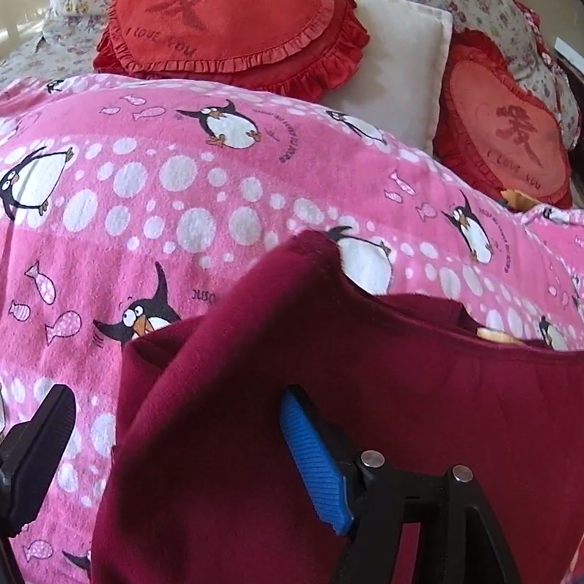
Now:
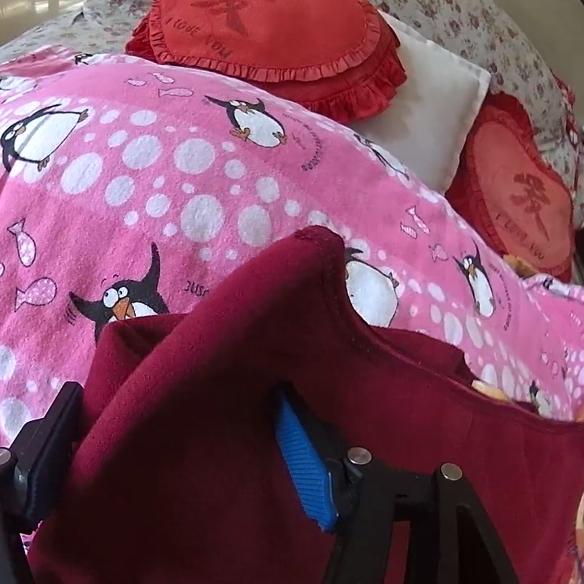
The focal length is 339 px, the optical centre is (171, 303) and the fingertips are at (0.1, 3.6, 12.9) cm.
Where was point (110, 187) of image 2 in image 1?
[108, 218]
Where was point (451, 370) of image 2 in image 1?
[453, 324]
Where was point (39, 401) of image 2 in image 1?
[83, 419]
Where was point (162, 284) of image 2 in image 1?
[171, 297]
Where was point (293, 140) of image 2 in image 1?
[266, 134]
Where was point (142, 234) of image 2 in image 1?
[145, 256]
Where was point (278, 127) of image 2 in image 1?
[251, 125]
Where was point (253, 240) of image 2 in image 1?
[246, 239]
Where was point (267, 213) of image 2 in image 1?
[255, 211]
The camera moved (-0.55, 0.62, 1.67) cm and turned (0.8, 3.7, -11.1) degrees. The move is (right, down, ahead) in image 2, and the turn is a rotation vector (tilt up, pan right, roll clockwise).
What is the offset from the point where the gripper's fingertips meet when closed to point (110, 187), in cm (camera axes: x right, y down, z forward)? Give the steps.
Same point in image 1: (108, 218)
Lens distortion: too large to triangulate
Depth ≈ 14.7 cm
Right of the camera ≈ -2.8 cm
Down from the camera ≈ -5.3 cm
Offset = (right, down, depth) - fingertips = (-2.8, -5.3, 14.7) - (0.1, 3.6, 12.9) = (-2.9, -8.9, 1.8) cm
Is that point where the fingertips would close? no
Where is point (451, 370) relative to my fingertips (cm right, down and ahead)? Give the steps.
Same point in image 1: (453, 324)
Lens distortion: too large to triangulate
Depth ≈ 11.4 cm
Right of the camera ≈ 12.8 cm
Down from the camera ≈ 3.1 cm
Offset = (right, down, depth) - fingertips = (12.8, 3.1, 11.4) - (0.1, 3.6, 12.9) = (12.7, -0.5, -1.5) cm
Is that point where the fingertips would close? no
